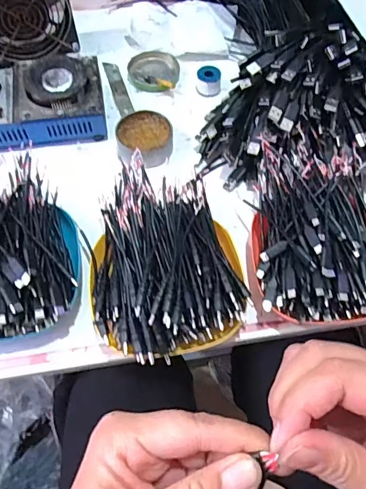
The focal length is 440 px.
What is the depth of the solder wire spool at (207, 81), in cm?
56.0
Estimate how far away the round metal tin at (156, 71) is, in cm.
57.7
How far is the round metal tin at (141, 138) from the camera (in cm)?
51.3
